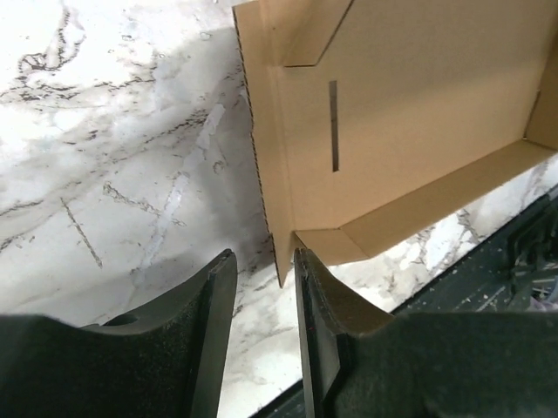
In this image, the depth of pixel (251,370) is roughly 196 mm.
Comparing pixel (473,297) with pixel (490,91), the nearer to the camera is pixel (490,91).
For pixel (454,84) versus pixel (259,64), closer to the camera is pixel (259,64).
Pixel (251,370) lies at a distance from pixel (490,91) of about 248 mm.
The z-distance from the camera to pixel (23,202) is 124 mm.
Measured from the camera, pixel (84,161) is 133 mm away.
